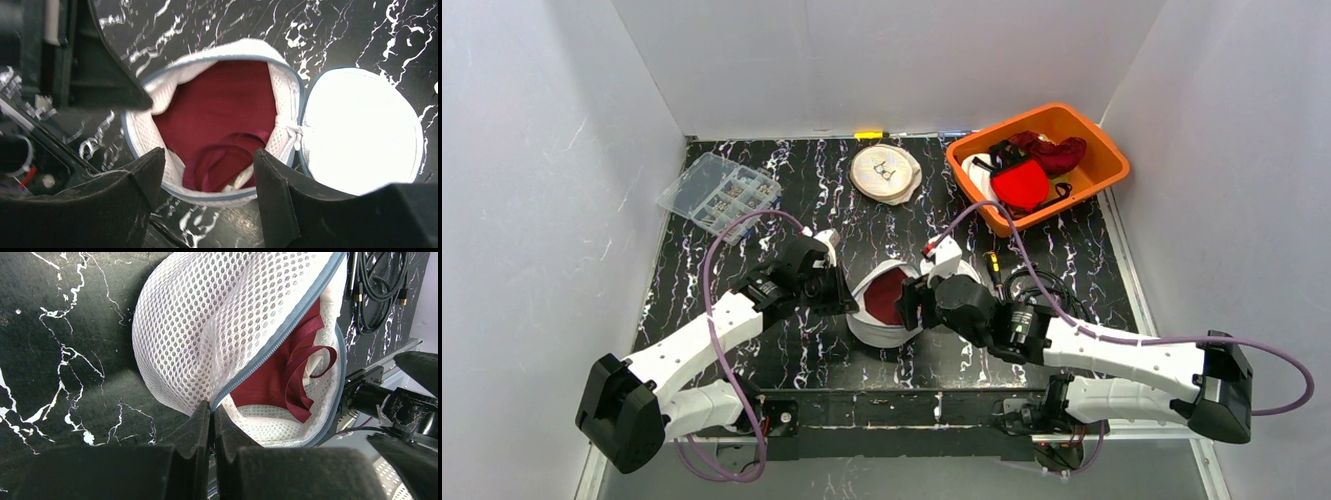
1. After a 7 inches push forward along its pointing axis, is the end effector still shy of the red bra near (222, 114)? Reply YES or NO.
NO
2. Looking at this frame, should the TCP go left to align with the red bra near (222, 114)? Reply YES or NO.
NO
